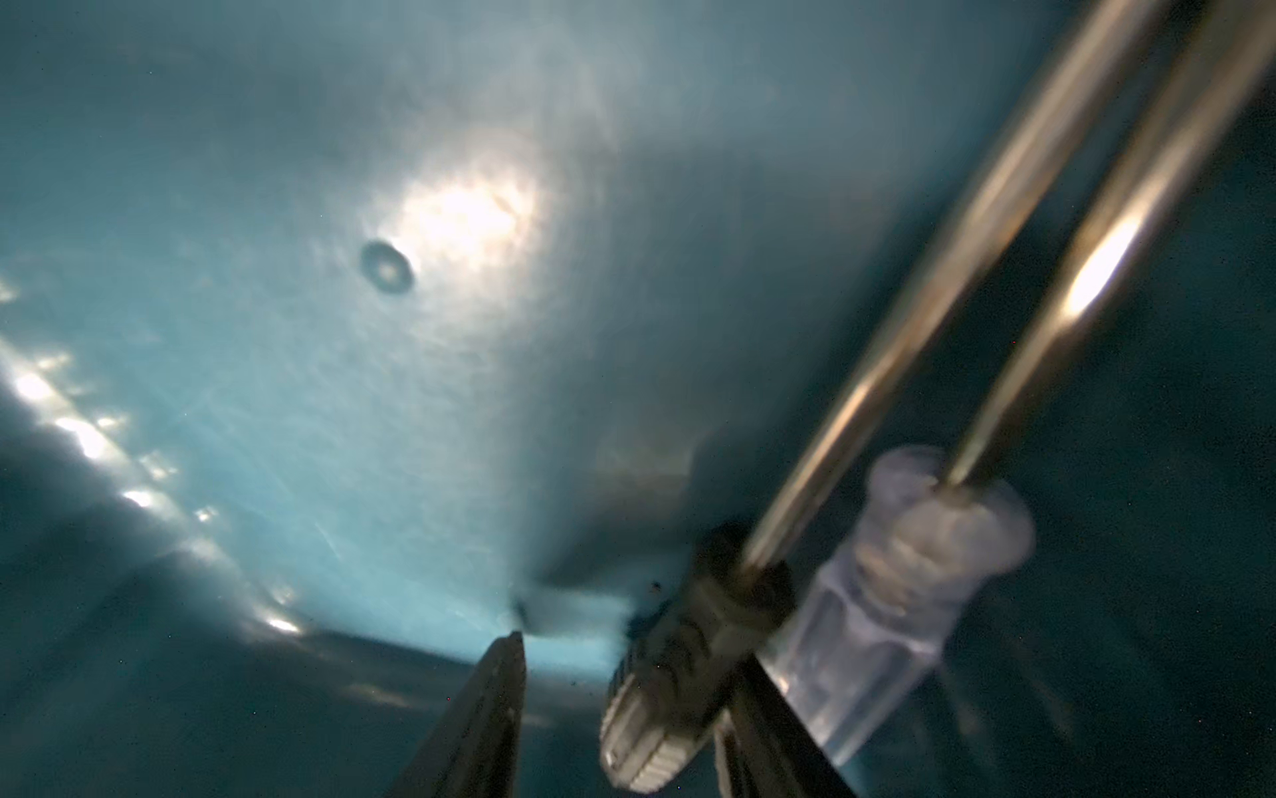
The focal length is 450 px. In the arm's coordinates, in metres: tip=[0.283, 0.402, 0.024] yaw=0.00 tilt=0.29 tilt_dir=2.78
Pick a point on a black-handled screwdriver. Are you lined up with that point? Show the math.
Black-handled screwdriver: at (672, 681)
Where the gripper would land: (623, 659)
Gap right in the image ≈ 0.011 m
Gap up in the image ≈ 0.010 m (as if seen from straight overhead; perspective puts the point's pixel below the landing spot)
Image right, in the arm's axes = (cos(yaw), sin(yaw)) = (cos(0.00), sin(0.00)) = (1.000, 0.000)
Image up, in the arm's axes = (-sin(yaw), cos(yaw)) = (0.000, 1.000)
Move = gap right × image right + gap up × image up = 0.011 × (1.000, 0.000) + 0.010 × (0.000, 1.000) = (0.011, 0.010) m
Target = tip + move = (0.283, 0.402) + (0.011, 0.010) = (0.294, 0.412) m
Distance to move = √(0.011² + 0.010²) = 0.015 m
Lined up (within 0.02 m)? 0.015 < 0.02, so yes
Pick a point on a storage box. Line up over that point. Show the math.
Storage box: at (330, 358)
Where the gripper would land: (623, 659)
Gap right in the image ≈ -0.042 m
Gap up in the image ≈ 0.063 m
Image right, in the arm's axes = (cos(yaw), sin(yaw)) = (cos(0.00), sin(0.00)) = (1.000, 0.000)
Image up, in the arm's axes = (-sin(yaw), cos(yaw)) = (0.000, 1.000)
Move = gap right × image right + gap up × image up = -0.042 × (1.000, 0.000) + 0.063 × (0.000, 1.000) = (-0.042, 0.063) m
Target = tip + move = (0.283, 0.402) + (-0.042, 0.063) = (0.241, 0.465) m
Distance to move = √((-0.042)² + 0.063²) = 0.076 m
Already lined up (within 0.02 m)? 0.076 ≥ 0.02, so no
